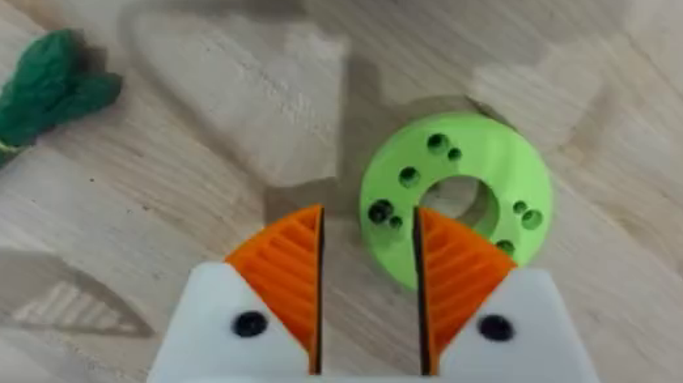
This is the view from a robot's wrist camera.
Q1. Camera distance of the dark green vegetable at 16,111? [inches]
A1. 7.8

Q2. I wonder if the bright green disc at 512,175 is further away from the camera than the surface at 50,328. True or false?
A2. False.

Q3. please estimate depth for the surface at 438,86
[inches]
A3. 8.6

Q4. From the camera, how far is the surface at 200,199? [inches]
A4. 9.2

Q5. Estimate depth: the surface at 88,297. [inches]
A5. 9.9

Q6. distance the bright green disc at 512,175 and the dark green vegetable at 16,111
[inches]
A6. 8.2

